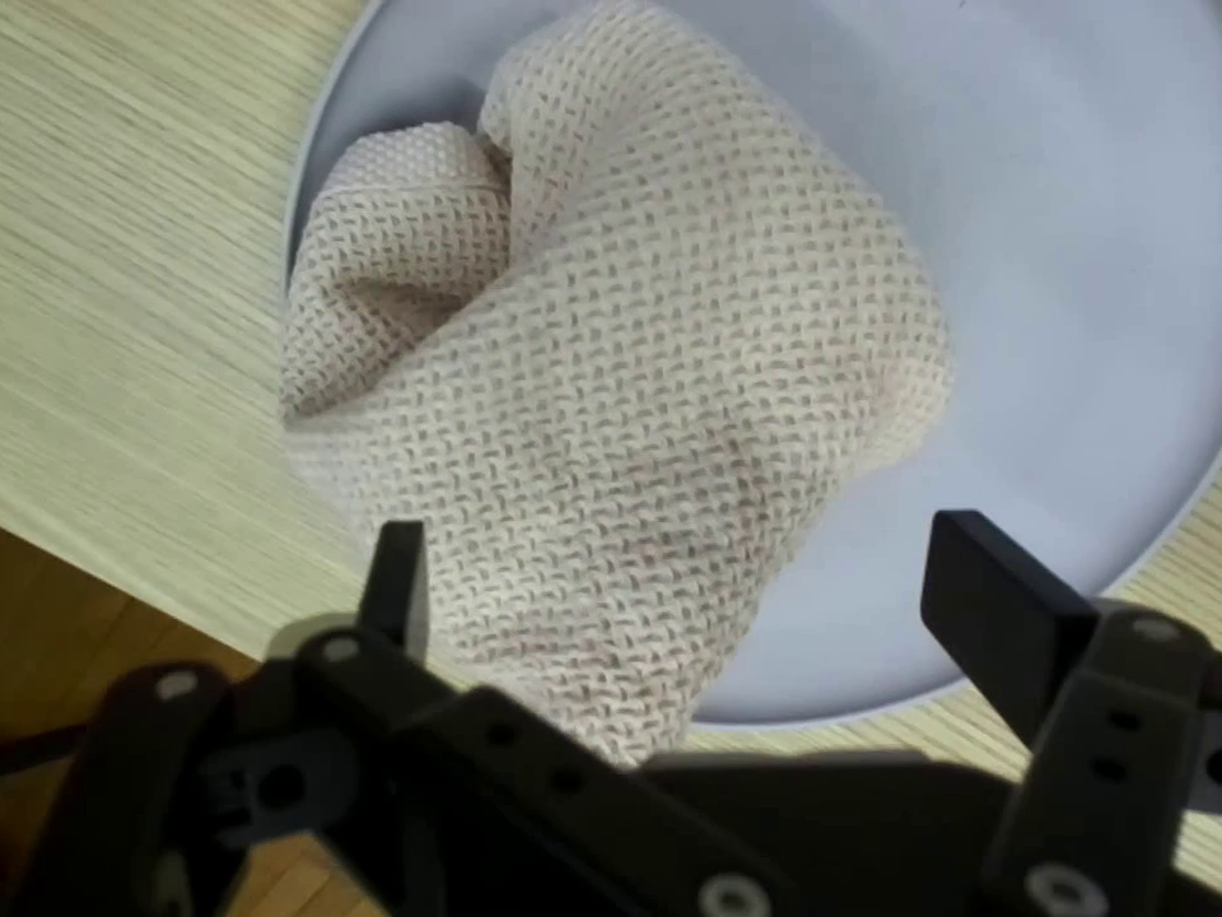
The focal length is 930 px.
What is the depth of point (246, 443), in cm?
30.1
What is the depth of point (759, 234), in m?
0.186
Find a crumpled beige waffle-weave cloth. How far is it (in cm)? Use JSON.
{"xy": [621, 357], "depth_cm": 18.6}
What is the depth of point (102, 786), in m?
0.090
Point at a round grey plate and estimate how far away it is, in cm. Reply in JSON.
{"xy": [1080, 280], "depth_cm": 25.1}
